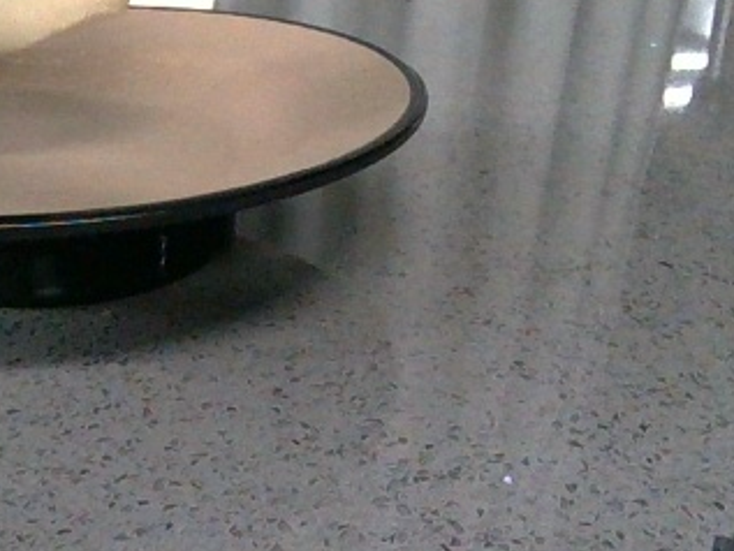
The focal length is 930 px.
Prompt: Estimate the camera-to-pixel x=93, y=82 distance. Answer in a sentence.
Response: Pixel x=93, y=82 sits 34.3 cm from the camera.

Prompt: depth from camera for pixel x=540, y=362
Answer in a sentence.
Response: From the viewpoint of this photo, pixel x=540, y=362 is 23.5 cm away.

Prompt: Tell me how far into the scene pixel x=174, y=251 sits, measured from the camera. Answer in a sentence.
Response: From the viewpoint of this photo, pixel x=174, y=251 is 26.8 cm away.

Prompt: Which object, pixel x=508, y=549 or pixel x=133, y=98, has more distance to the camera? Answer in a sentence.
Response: Between pixel x=508, y=549 and pixel x=133, y=98, the more distant from the lens is pixel x=133, y=98.

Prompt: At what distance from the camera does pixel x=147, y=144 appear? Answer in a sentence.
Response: Pixel x=147, y=144 sits 30.9 cm from the camera.

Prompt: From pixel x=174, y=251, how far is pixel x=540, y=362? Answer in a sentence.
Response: The distance of pixel x=174, y=251 from pixel x=540, y=362 is about 10.8 cm.

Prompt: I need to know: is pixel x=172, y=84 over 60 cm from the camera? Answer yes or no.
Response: no

